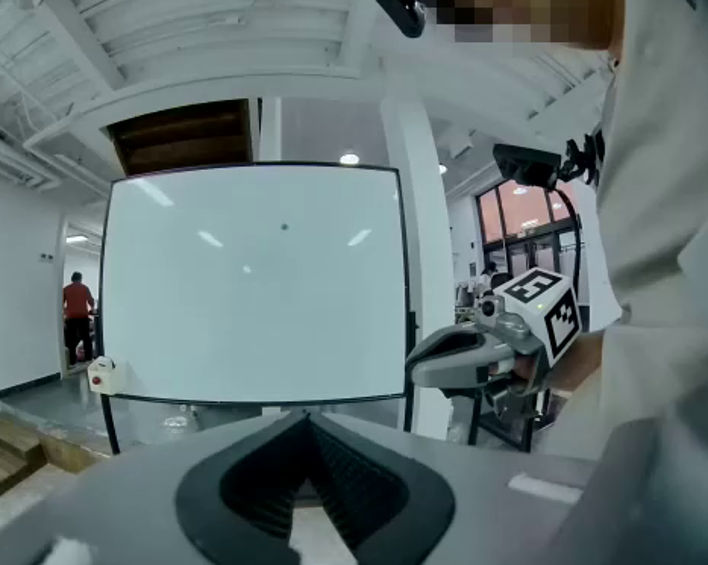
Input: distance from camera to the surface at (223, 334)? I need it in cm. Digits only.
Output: 67.6
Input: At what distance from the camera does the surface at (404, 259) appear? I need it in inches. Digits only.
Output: 35.4
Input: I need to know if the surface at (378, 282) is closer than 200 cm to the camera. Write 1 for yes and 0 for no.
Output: 1
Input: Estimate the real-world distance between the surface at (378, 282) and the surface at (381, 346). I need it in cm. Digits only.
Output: 23.4
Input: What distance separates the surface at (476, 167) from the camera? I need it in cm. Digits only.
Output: 481.5
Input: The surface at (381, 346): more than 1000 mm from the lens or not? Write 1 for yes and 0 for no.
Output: 0
